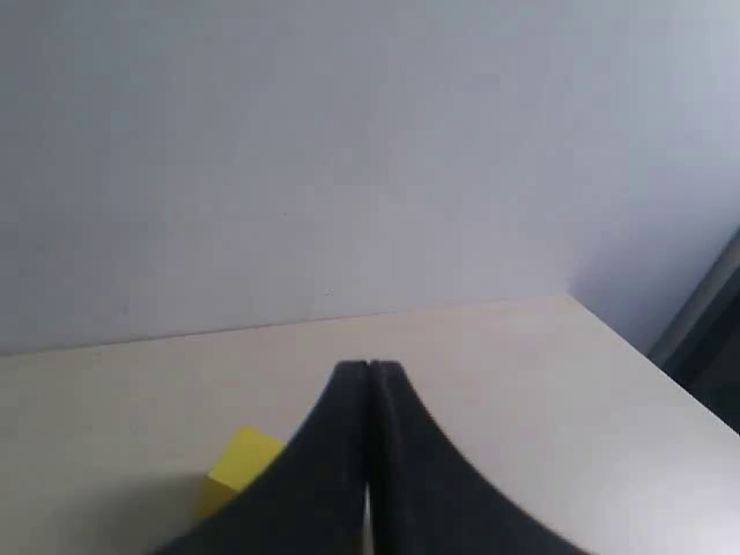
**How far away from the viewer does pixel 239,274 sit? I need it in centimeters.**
63.9

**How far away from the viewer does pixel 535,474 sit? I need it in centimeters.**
66.0

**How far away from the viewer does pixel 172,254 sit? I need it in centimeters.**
58.2

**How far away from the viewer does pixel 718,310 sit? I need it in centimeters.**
124.4

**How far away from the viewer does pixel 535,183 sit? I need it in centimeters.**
80.4

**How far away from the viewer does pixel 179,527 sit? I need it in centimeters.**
47.8

